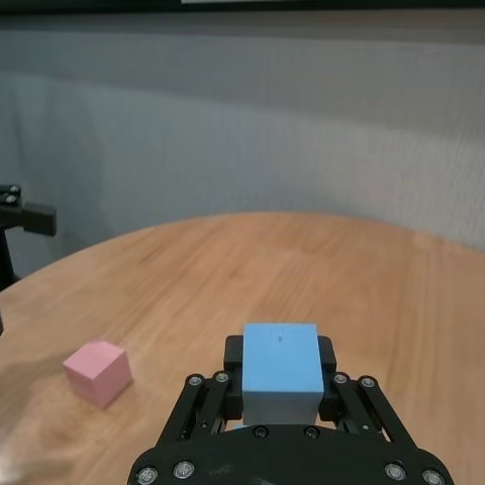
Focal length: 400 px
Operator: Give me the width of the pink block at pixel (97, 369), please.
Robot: 4.4 cm.
